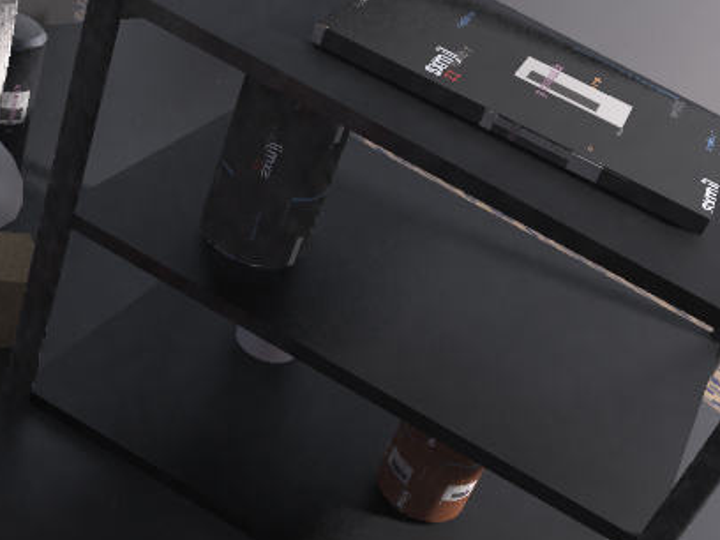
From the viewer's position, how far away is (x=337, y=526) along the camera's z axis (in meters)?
0.752

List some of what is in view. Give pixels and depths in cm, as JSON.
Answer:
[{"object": "can", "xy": [270, 179], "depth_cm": 66.9}, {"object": "book", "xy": [535, 92], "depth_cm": 67.0}]

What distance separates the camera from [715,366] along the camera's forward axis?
842 mm

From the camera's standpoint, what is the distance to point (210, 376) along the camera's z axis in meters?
0.832

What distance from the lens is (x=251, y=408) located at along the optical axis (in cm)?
81.9

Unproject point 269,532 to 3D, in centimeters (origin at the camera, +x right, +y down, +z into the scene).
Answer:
(-5.7, 16.3, 72.7)

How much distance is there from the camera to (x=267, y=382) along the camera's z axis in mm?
849

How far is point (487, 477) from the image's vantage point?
846 millimetres

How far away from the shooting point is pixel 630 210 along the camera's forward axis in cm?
61.0

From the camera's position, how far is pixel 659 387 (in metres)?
0.754

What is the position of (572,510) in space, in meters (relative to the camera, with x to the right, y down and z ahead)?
(0.115, 0.130, 0.630)

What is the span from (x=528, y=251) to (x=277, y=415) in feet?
0.697
